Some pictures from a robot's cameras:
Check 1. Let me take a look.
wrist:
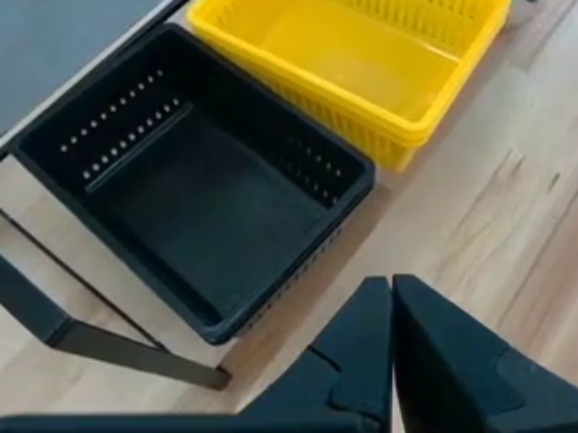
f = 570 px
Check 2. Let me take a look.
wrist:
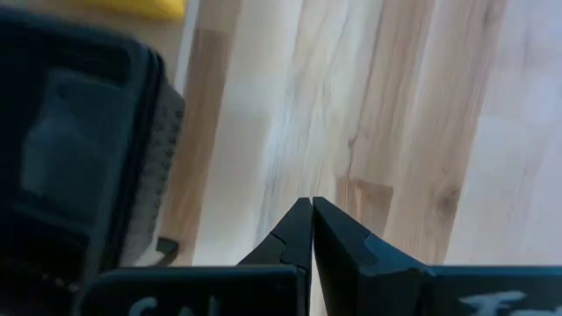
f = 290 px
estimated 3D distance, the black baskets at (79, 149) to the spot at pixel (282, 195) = 130 mm
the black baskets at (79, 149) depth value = 168 mm
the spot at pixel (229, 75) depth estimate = 206 mm
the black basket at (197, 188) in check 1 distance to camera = 353 mm
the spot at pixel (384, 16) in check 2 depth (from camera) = 193 mm
